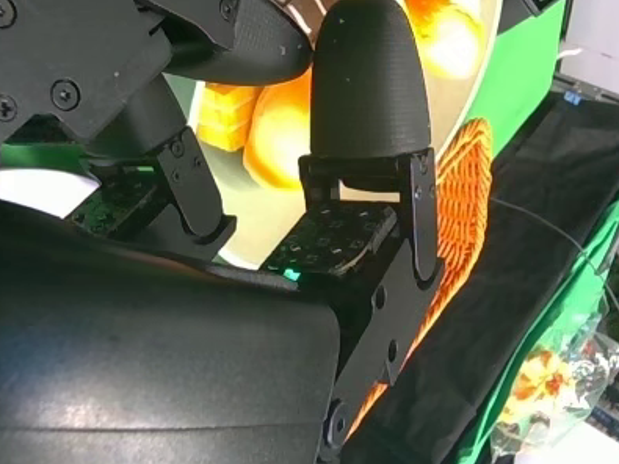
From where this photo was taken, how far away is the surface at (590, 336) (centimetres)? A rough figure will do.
About 102 centimetres.
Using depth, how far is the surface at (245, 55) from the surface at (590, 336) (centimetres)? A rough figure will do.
approx 103 centimetres
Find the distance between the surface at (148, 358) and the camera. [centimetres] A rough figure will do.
Close to 8 centimetres.
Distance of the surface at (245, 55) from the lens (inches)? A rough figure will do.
About 5 inches.
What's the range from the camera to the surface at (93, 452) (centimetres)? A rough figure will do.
7 centimetres from the camera.
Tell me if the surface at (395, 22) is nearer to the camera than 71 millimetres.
No
